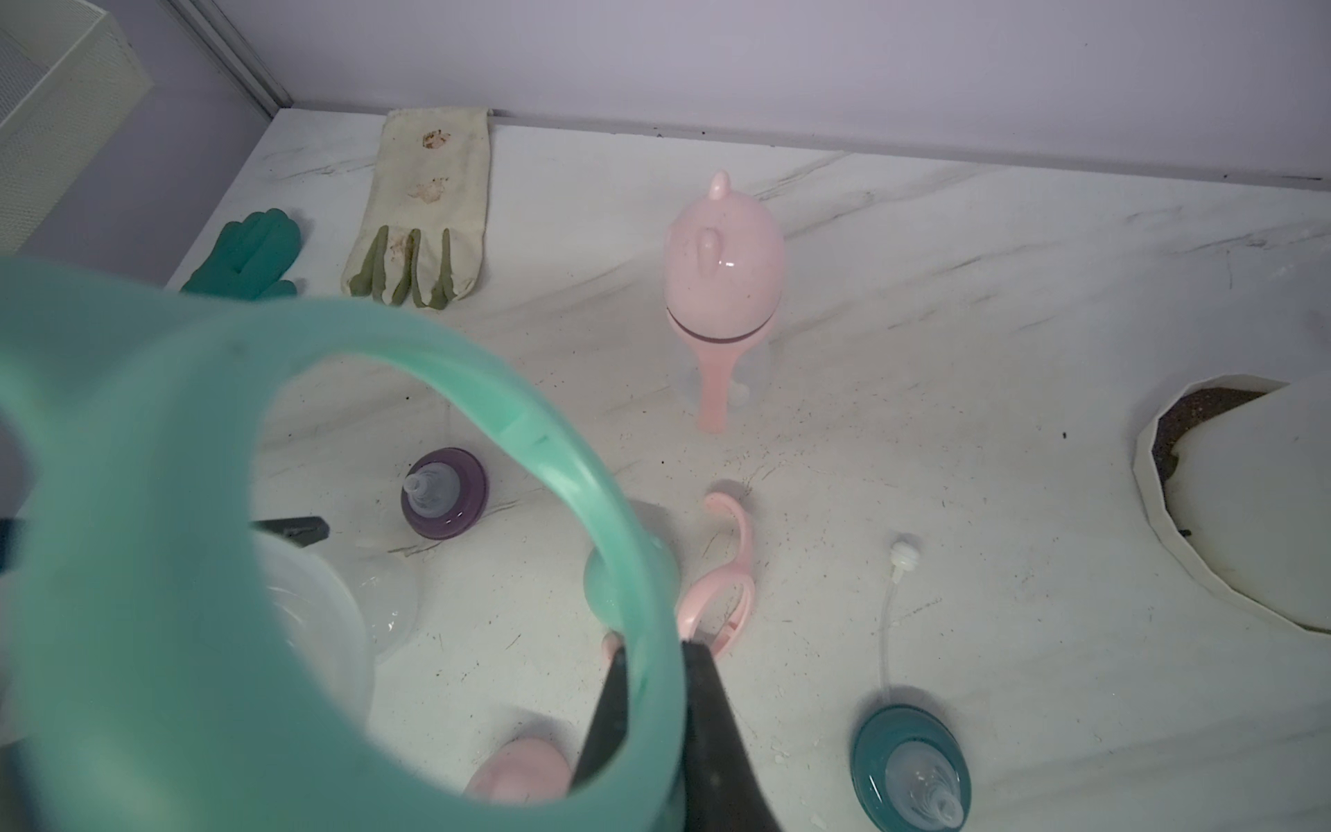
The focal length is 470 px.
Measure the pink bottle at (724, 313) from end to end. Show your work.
Physical size ≈ 13.4 cm
Edges: (724, 172), (724, 426)
Size in the image = 426 − 172 = 254 px
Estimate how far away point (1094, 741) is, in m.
0.288
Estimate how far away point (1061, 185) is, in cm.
43.4
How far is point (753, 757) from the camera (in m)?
0.302
